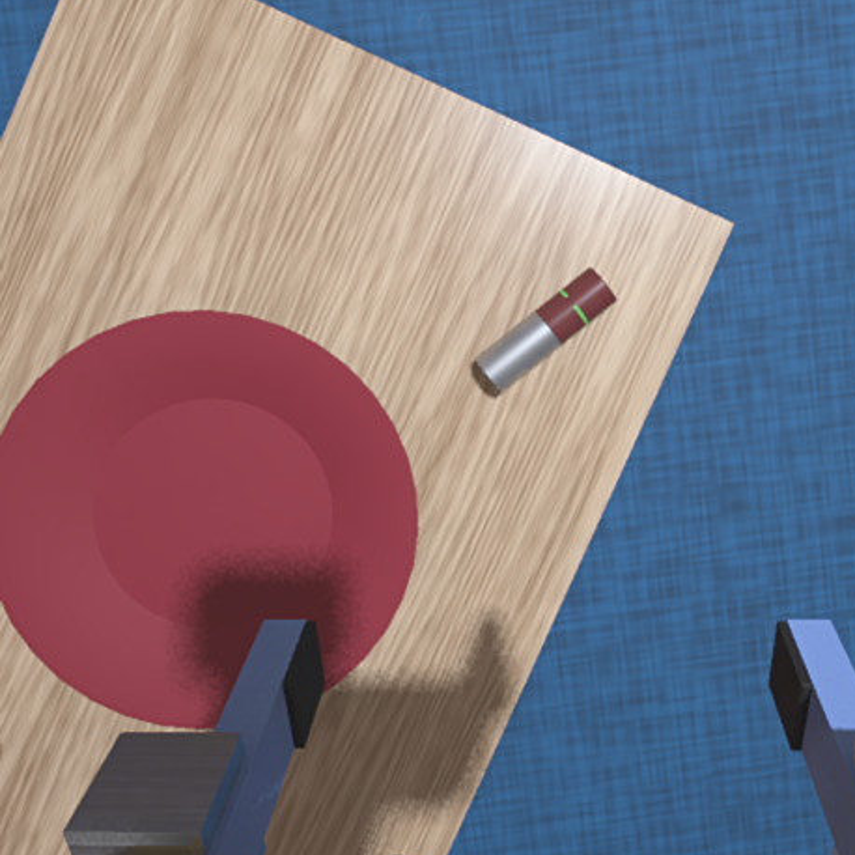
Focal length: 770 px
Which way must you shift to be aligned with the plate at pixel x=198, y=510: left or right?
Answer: left
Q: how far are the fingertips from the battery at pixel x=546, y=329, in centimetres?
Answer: 22.6
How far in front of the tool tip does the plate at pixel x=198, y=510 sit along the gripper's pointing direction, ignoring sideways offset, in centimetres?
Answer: 19.9
